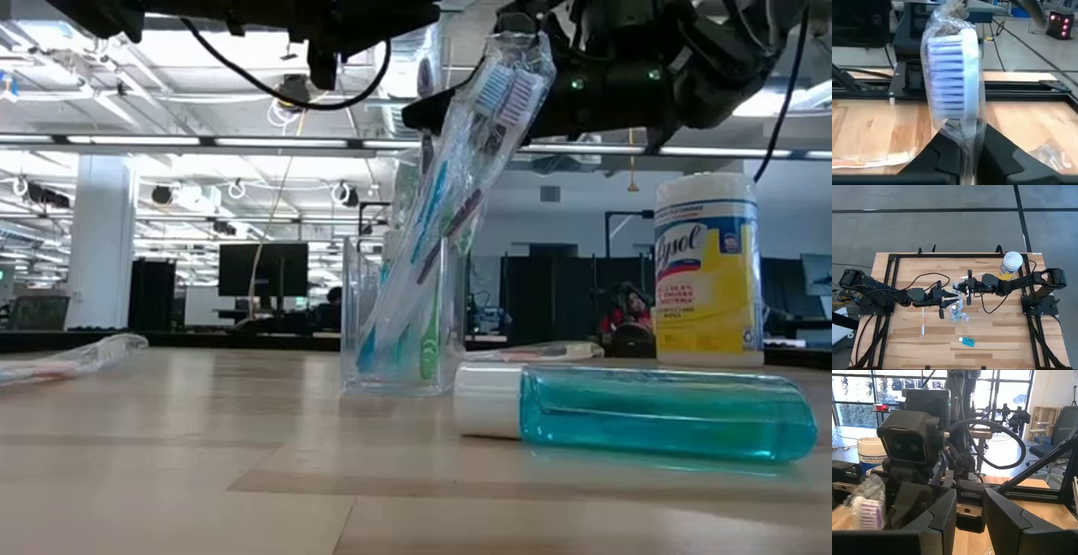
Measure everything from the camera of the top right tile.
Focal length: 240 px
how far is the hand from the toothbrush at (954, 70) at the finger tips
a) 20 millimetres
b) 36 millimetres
b)
